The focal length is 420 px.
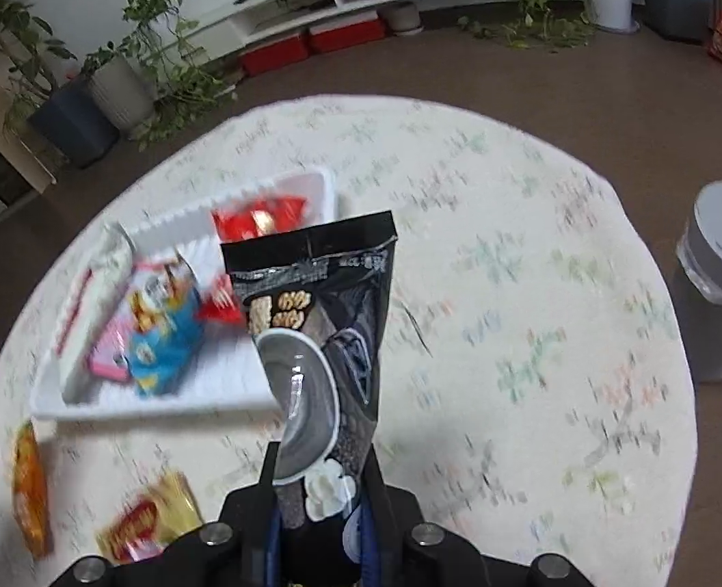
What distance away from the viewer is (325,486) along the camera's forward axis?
0.08m

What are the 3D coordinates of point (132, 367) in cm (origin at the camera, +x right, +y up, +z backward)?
(-15.1, -4.6, -24.7)

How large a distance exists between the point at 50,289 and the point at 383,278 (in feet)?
1.65

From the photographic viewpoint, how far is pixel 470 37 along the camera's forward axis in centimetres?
152.7

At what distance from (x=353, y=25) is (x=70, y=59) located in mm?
1574

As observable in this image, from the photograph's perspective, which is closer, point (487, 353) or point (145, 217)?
point (487, 353)

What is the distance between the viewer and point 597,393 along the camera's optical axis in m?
0.19

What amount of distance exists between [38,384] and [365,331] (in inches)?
13.17

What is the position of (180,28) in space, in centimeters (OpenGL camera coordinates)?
(-80.0, 130.5, -158.1)

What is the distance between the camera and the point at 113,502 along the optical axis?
0.738 feet

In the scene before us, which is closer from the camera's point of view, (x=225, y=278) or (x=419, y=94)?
(x=225, y=278)

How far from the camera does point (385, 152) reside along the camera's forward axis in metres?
0.35

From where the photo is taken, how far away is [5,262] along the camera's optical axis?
191.9 cm

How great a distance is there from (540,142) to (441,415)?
23.9 centimetres

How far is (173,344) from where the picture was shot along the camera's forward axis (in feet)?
0.81

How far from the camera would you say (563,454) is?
17.6 cm

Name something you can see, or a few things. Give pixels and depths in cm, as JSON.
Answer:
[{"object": "black snack pouch", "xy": [316, 339], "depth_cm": 9.2}, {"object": "orange packet", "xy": [33, 490], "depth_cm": 22.4}, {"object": "tray", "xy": [241, 394], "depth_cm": 21.6}]

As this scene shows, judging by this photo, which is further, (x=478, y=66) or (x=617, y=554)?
(x=478, y=66)
